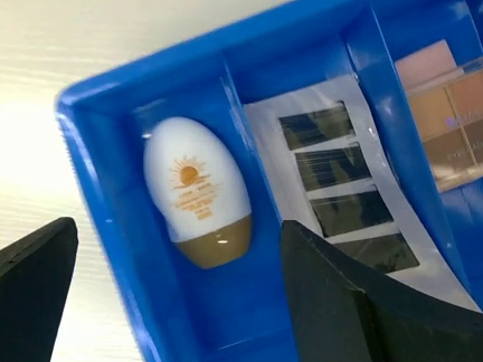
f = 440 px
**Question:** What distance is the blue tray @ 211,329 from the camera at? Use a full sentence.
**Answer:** Looking through the camera, the blue tray @ 211,329 is about 30.5 centimeters away.

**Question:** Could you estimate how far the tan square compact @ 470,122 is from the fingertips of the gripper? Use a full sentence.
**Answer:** From the fingertips, the distance to the tan square compact @ 470,122 comes to 21.3 centimeters.

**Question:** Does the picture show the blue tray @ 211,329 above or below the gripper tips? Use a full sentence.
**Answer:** The blue tray @ 211,329 appears below the gripper tips in the picture.

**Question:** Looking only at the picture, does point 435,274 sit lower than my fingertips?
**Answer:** Yes.

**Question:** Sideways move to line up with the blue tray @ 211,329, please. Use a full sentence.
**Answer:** Measured sideways from the fingers, the position of the blue tray @ 211,329 is 1.9 centimeters to the right.

